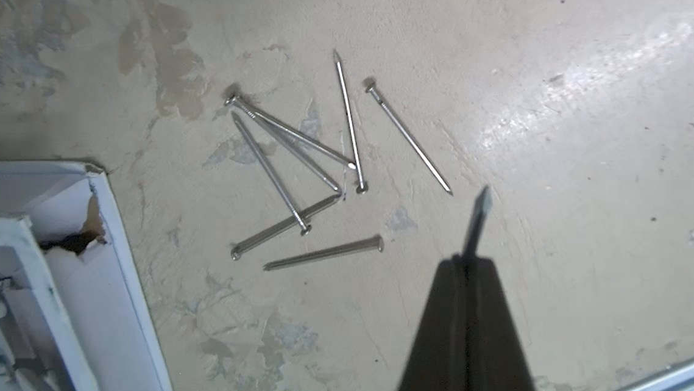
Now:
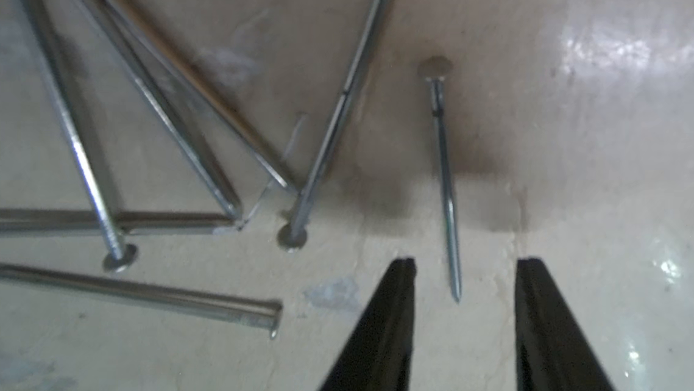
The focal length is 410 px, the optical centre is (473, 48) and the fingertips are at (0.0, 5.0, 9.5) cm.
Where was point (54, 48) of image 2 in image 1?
[257, 149]
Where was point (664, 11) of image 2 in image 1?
[433, 23]
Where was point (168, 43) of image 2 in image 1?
[289, 127]
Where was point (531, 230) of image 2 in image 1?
[457, 139]
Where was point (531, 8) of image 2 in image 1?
[388, 49]
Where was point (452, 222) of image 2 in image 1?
[421, 151]
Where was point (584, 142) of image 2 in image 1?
[446, 87]
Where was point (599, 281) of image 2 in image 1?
[510, 151]
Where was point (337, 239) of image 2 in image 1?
[383, 185]
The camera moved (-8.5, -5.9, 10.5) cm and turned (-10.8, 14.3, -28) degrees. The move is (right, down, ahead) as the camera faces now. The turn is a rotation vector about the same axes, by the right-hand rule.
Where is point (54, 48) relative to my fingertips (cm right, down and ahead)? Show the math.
In image 1: (257, 149)
Lens distortion: small, but non-square pixels can throw off triangulation
Estimated depth ~ 7.8 cm
Right of the camera = (x - centre x) * depth / focal length = (54 - 473) * 7.8 / 410 = -8.0 cm
Down from the camera = (y - centre y) * depth / focal length = (48 - 48) * 7.8 / 410 = 0.0 cm
From the fingertips = (right, down, depth) - fingertips = (-8.0, 0.0, 7.8) - (0.0, 5.0, 9.5) = (-8.0, -5.0, -1.7) cm
Between the fingers? no
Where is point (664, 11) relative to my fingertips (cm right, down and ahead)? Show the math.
In image 1: (433, 23)
Lens distortion: small
With the camera's turn undone = (433, 23) rotated by (10.8, -14.3, 28) degrees = (364, -101)
Disparity in x = 364 - 664 = -300 px
Pixels from centre = 364 - 473 = -109 px
Depth = (focal length * move right - pixels from centre * move ahead) / disparity = (410 * (-8.5) - (-109) * 10.5) / (-300) = (-3485 - (-1144.5)) / (-300) = -2340.5 / (-300) = 7.8 cm
Right of the camera = (x - centre x) * depth / focal length = (664 - 473) * 7.8 / 410 = 3.6 cm
Down from the camera = (y - centre y) * depth / focal length = (11 - 48) * 7.8 / 410 = -0.7 cm
From the fingertips = (right, down, depth) - fingertips = (3.6, -0.7, 7.8) - (0.0, 5.0, 9.5) = (3.6, -5.7, -1.7) cm
Between the fingers? no
